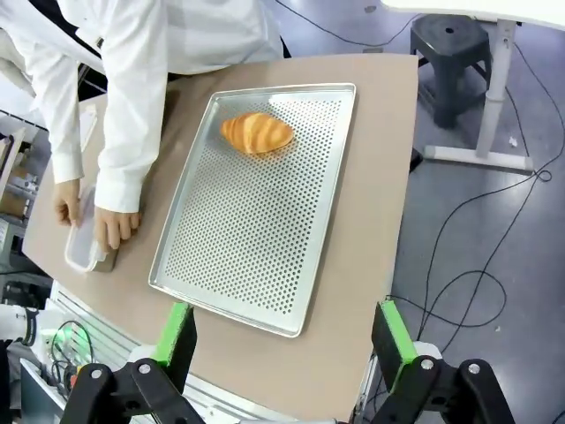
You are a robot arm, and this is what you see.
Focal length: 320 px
For a two-finger grasp, how wide is the golden croissant-shaped bread? Reply in plain English.

It measures about 0.068 m.

Let me know the depth of the golden croissant-shaped bread. Reply in plain English.

The depth is 0.502 m.

